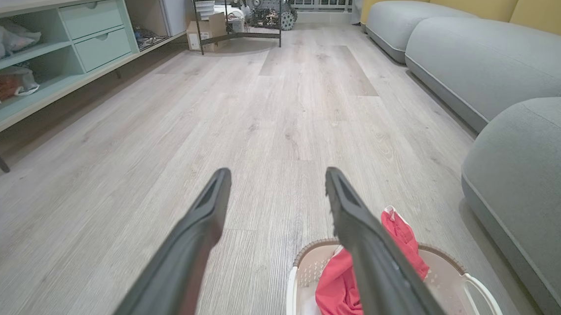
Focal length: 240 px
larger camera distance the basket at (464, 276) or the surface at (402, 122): surface at (402, 122)
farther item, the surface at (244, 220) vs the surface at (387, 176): surface at (387, 176)
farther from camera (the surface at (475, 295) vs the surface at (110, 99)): surface at (110, 99)
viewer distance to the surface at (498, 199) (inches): 20.6
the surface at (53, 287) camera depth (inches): 21.6
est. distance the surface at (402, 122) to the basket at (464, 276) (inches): 33.4
